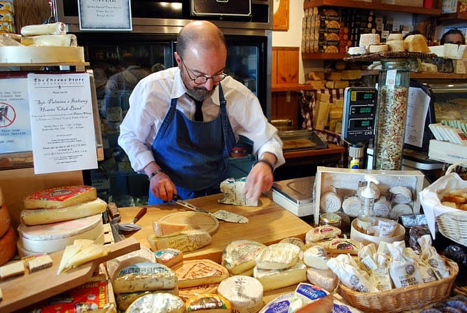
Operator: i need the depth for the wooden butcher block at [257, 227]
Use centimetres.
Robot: 202.2
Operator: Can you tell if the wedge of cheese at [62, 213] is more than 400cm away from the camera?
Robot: no
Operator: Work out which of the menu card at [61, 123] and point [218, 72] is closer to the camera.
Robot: menu card at [61, 123]
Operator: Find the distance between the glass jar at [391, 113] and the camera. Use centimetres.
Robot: 209.1
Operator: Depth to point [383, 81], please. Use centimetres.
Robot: 211.0
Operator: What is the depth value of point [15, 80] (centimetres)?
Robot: 167.8
